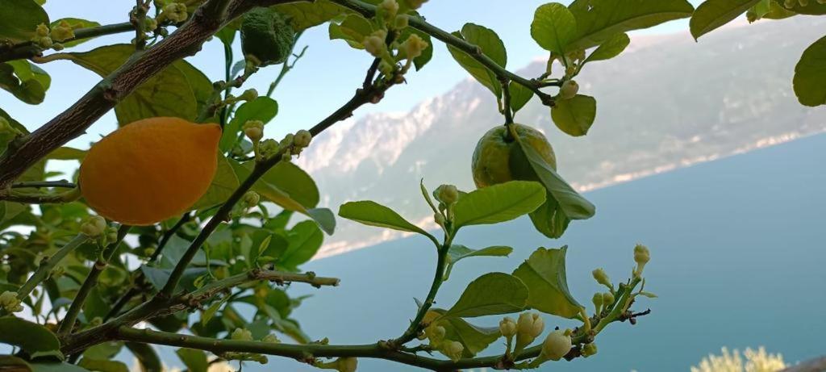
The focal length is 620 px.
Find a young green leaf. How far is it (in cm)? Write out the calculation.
Location: (377, 216)
Edges: (341, 206), (434, 238)
Apparent size = √((434 − 341)² + (238 − 206)²) = 98 px
Actual size ≈ 5.9 cm
Depth = focal length × actual size ÷ apparent size = 620 × 5.9 ÷ 98 = 37.3 cm
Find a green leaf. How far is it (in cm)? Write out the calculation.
Location: (150, 92)
Edges: (66, 54), (197, 110)
Apparent size = √((197 − 66)² + (110 − 54)²) = 142 px
Actual size ≈ 10.0 cm
Depth = focal length × actual size ÷ apparent size = 620 × 10.0 ÷ 142 = 43.7 cm
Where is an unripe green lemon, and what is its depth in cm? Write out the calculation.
Location: (503, 153)
Edges: (473, 168), (544, 136)
Apparent size = √((544 − 473)² + (168 − 136)²) = 78 px
Actual size ≈ 6.1 cm
Depth = focal length × actual size ÷ apparent size = 620 × 6.1 ÷ 78 = 48.5 cm
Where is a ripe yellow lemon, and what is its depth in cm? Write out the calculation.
Location: (150, 169)
Edges: (82, 195), (219, 137)
Apparent size = √((219 − 82)² + (195 − 137)²) = 149 px
Actual size ≈ 7.5 cm
Depth = focal length × actual size ÷ apparent size = 620 × 7.5 ÷ 149 = 31.2 cm
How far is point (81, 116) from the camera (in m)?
0.30
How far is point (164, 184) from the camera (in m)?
0.32
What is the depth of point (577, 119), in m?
0.50
